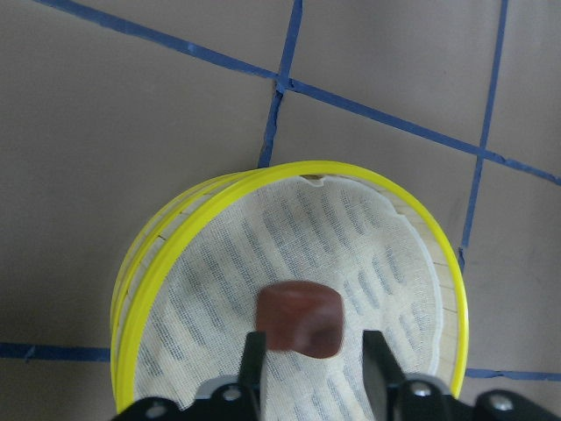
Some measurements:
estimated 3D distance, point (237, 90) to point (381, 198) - 0.148 meters
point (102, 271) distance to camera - 0.295 meters
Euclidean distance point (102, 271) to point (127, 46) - 0.166 meters
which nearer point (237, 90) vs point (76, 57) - point (76, 57)
